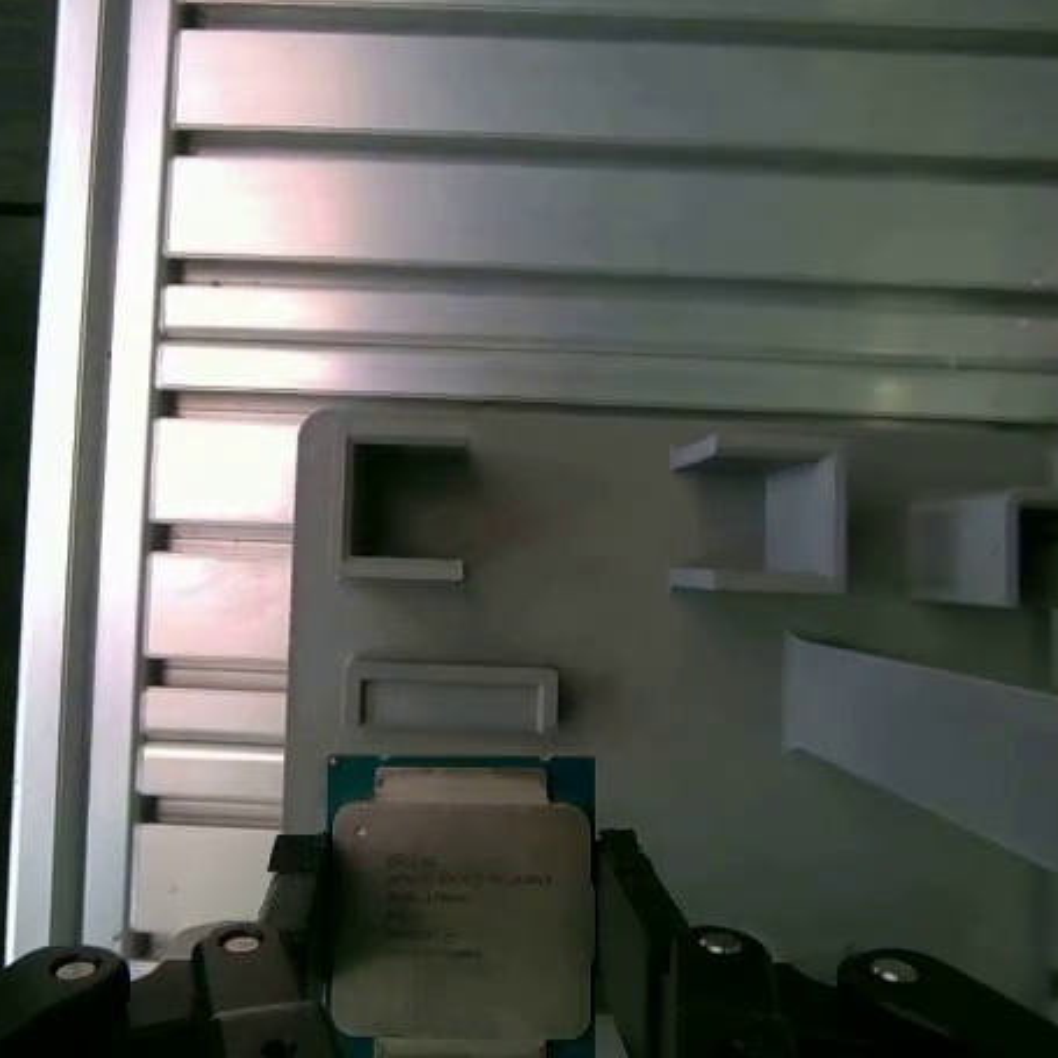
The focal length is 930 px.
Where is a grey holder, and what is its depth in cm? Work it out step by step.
Pixel: (784, 482)
Endpoints: (758, 435), (758, 591)
Span in pixels = 591 - 435 = 156 px
Physical span ~ 3.8 cm
Depth = focal length * physical span / span in pixels = 930 * 3.8 / 156 = 22.7 cm
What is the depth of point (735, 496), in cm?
26.4
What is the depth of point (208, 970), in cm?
10.4
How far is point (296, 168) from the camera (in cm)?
27.7
